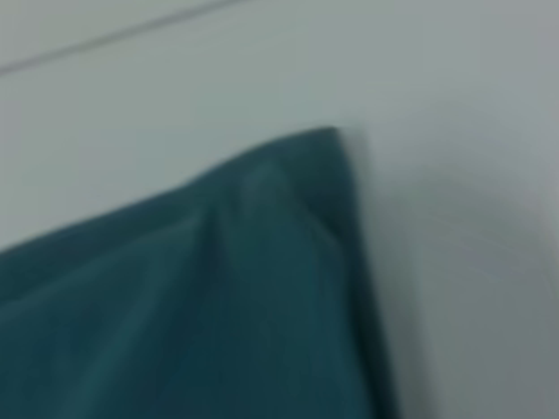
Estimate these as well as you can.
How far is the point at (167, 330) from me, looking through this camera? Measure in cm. 31.5 cm
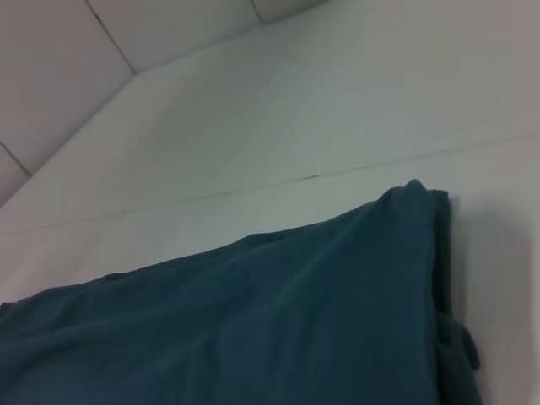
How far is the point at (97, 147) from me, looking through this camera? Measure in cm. 97.7 cm
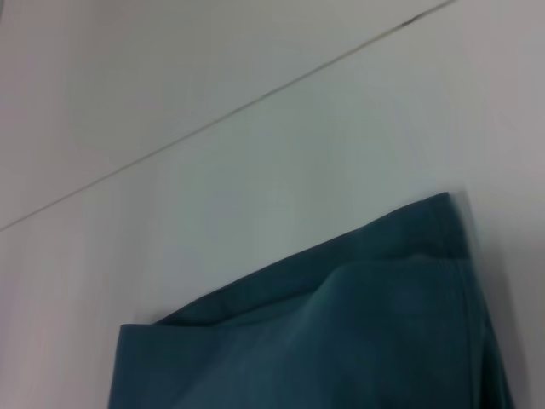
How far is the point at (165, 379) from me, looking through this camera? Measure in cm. 32.8 cm
